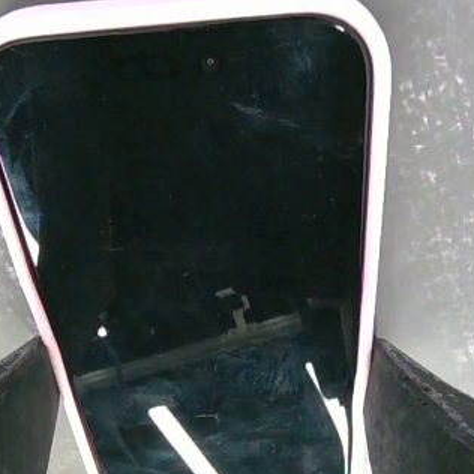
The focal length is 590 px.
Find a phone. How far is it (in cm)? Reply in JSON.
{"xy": [180, 149], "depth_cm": 10.7}
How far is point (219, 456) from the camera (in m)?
0.157
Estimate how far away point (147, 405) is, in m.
0.146
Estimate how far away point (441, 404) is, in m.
0.099
